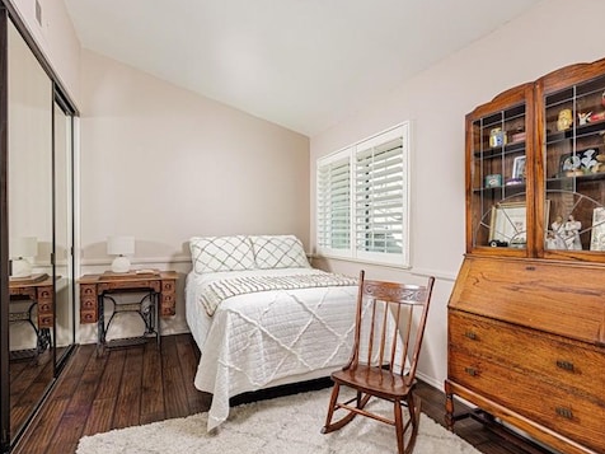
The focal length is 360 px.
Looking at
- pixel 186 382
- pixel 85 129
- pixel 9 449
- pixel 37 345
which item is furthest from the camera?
pixel 85 129

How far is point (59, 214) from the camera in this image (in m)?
2.84

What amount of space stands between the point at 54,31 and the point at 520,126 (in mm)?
3184

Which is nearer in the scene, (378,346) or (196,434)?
(196,434)

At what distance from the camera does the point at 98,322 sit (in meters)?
3.26

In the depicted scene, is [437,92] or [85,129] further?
[85,129]

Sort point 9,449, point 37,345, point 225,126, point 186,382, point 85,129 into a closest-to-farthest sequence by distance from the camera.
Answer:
point 9,449
point 37,345
point 186,382
point 85,129
point 225,126

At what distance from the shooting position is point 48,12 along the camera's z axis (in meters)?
2.42

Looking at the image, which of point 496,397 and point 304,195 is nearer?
point 496,397

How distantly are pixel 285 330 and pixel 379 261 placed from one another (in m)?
1.28

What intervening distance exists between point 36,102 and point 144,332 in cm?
248

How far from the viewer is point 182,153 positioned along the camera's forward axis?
405 centimetres

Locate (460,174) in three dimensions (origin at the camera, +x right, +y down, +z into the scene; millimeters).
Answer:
(1051, -347, 2562)

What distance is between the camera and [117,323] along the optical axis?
363 centimetres

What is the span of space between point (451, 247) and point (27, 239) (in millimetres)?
2758

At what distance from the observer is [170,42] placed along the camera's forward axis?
3214 millimetres

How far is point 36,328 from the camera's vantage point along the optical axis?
6.94 feet

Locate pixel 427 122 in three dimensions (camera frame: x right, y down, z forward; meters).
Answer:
(0.92, -0.78, 2.84)

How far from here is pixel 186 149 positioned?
4063mm

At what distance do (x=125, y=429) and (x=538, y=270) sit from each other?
94.2 inches

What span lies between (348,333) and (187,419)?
4.04 ft

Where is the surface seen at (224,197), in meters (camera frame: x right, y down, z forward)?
(-0.96, -0.35, 4.25)

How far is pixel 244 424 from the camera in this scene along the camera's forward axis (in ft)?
6.85
